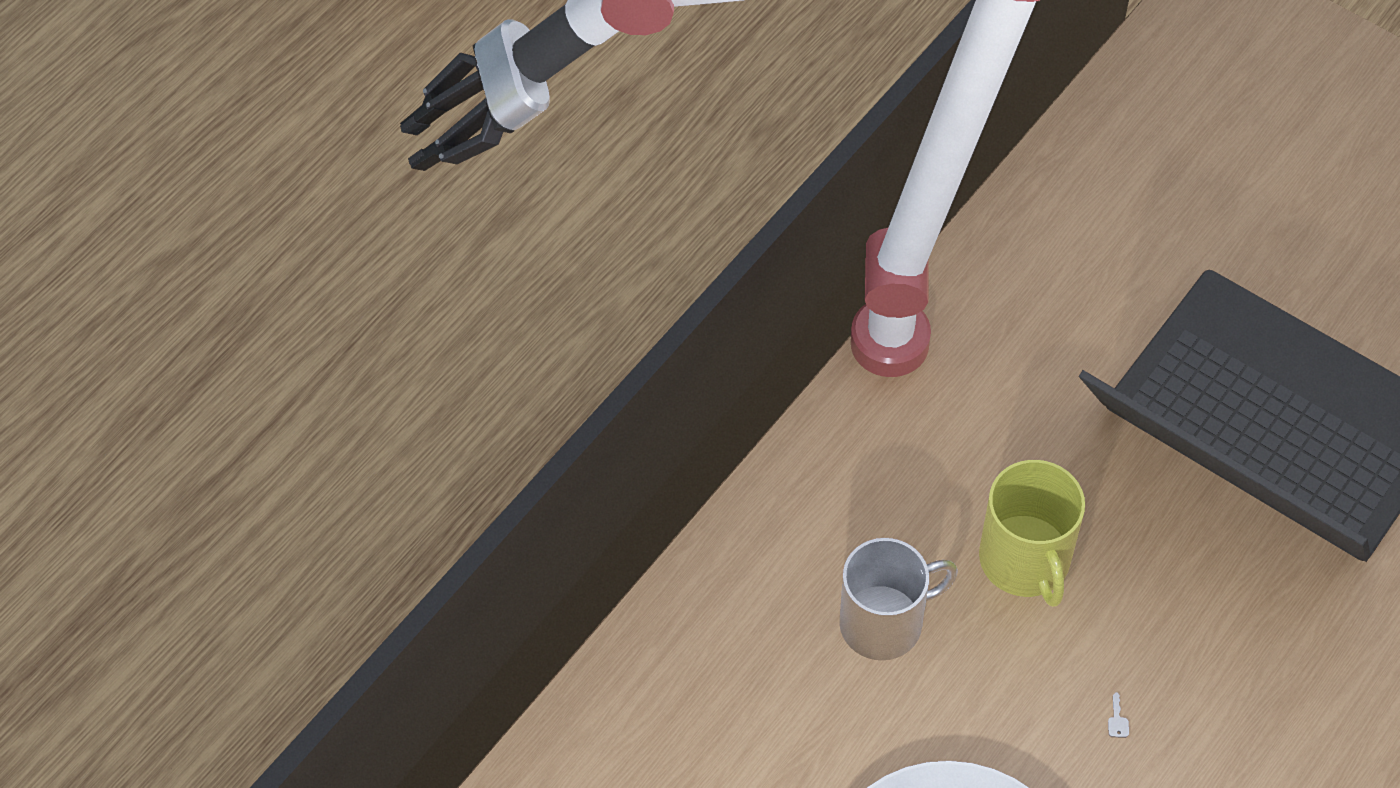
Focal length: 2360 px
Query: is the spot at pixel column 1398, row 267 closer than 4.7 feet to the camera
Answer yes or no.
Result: No
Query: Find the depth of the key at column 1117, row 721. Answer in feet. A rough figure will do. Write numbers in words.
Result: Seven feet
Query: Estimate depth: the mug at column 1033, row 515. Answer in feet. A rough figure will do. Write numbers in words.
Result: Eight feet
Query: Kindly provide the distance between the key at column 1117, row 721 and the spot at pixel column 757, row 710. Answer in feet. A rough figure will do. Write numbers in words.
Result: One foot
